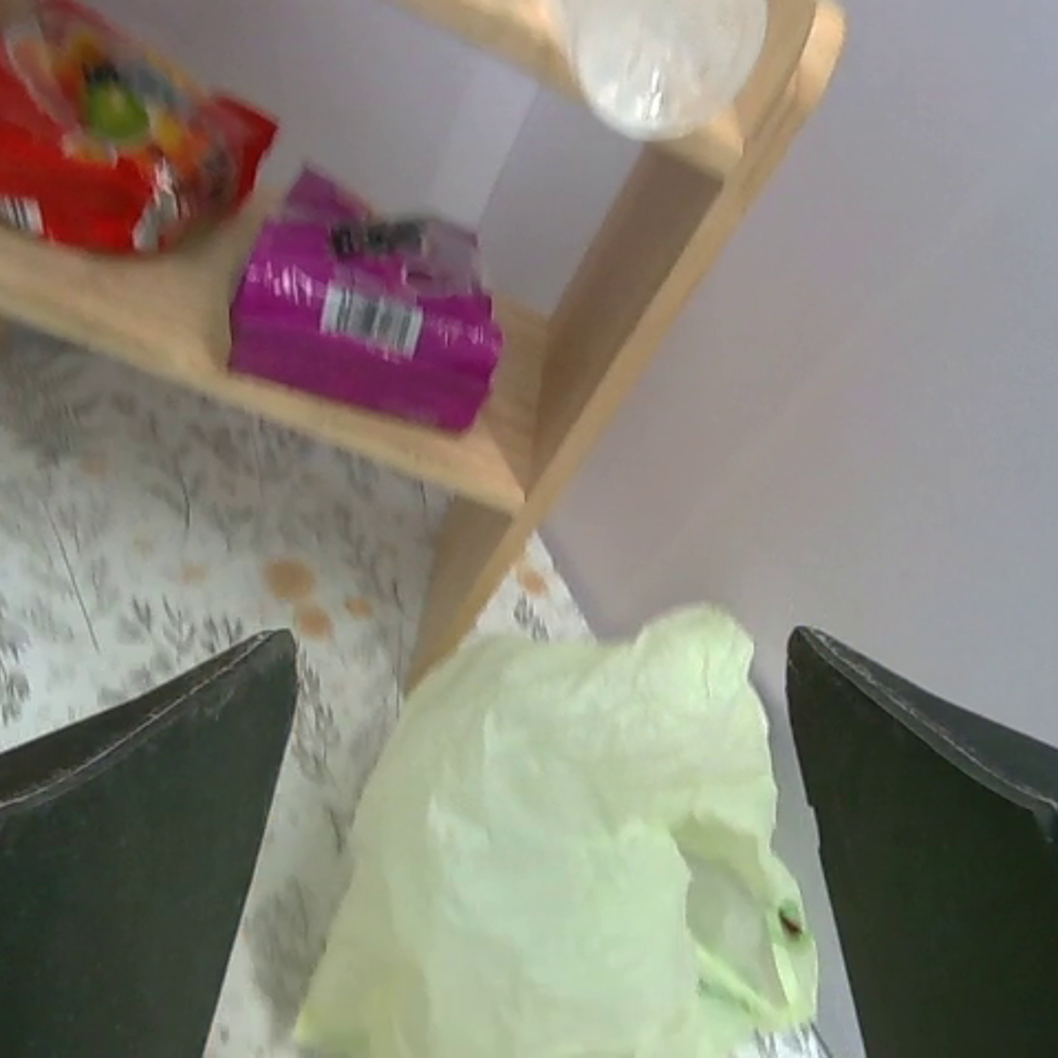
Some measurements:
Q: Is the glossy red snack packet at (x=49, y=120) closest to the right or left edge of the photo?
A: left
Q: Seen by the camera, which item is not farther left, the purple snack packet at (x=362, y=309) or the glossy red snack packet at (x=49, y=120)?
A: the purple snack packet
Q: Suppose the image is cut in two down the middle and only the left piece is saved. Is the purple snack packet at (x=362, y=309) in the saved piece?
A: yes
